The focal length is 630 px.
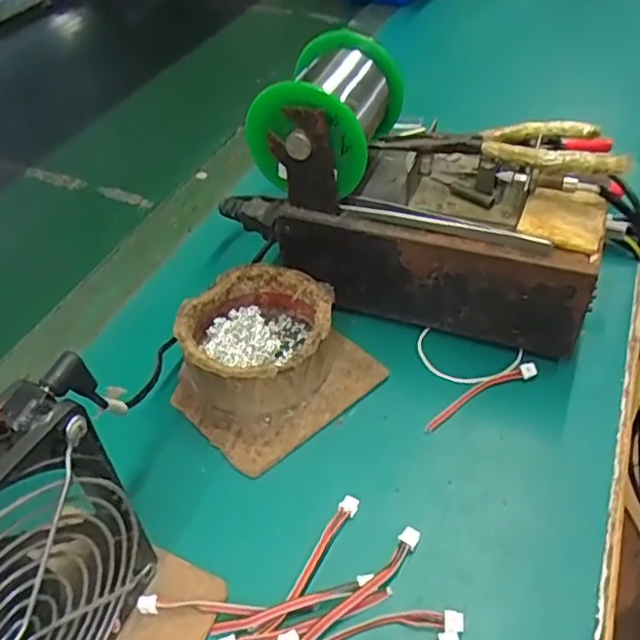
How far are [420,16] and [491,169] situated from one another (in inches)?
23.13

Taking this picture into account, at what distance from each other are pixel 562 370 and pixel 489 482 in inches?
3.53

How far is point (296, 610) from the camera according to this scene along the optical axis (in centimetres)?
27.0

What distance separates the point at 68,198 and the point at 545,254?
38.2 centimetres

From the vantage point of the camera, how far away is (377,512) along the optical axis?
1.000ft

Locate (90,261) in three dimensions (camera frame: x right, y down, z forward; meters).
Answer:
(-0.172, -0.044, 0.475)

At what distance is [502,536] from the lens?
29.7 cm

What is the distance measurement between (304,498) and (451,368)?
119mm

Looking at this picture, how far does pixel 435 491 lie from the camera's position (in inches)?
12.32

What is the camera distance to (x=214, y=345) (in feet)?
1.22

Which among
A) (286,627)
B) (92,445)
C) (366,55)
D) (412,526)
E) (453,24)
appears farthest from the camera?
(453,24)

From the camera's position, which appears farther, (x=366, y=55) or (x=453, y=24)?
(x=453, y=24)

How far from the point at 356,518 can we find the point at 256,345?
0.12 metres

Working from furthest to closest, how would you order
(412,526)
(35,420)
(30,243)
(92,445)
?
1. (30,243)
2. (412,526)
3. (92,445)
4. (35,420)

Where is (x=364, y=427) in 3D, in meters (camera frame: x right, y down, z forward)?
(0.024, 0.058, 0.342)

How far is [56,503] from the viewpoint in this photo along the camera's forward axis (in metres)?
0.20

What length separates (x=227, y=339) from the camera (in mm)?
375

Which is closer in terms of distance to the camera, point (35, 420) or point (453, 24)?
point (35, 420)

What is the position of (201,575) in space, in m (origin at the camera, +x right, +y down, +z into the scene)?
(-0.053, 0.115, 0.284)

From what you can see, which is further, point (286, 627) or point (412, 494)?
point (412, 494)

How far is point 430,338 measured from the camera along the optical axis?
384 millimetres

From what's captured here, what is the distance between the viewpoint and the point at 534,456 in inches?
13.25

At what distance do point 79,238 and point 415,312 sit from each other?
27.2 centimetres
